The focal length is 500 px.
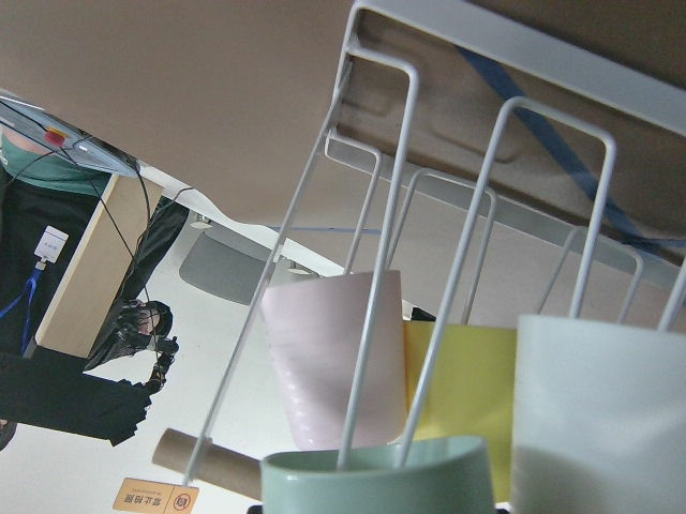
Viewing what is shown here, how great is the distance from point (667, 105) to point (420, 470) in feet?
0.441

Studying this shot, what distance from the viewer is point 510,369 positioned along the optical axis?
229mm

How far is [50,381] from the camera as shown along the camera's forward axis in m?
1.007

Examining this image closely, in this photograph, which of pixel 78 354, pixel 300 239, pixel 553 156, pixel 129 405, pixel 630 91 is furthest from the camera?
pixel 129 405

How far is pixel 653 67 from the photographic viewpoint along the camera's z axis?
0.504ft

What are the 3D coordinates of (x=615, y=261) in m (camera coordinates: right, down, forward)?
(0.153, 0.001, 0.281)

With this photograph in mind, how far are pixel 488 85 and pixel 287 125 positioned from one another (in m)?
0.135

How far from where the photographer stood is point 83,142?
0.831m

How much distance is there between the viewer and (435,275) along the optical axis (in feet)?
1.708

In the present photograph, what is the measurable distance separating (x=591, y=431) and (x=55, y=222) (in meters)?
1.433

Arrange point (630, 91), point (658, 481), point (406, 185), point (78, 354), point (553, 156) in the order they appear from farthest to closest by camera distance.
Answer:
point (78, 354) → point (406, 185) → point (553, 156) → point (630, 91) → point (658, 481)

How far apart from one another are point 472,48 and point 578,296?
88mm

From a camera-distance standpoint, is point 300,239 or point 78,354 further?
point 78,354

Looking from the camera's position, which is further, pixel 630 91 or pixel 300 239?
pixel 300 239

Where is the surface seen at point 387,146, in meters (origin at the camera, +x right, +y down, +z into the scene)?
(0.024, -0.062, 0.272)

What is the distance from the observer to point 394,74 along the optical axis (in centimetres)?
20.6

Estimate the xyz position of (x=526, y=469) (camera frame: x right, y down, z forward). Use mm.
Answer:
(58, 66, 157)

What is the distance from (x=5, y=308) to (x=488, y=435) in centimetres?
140.0

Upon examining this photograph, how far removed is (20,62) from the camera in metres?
0.348

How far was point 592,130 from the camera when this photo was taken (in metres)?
0.178

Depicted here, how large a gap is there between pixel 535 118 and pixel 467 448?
0.425 feet

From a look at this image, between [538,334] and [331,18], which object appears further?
[331,18]

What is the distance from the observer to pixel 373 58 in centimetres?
18.2
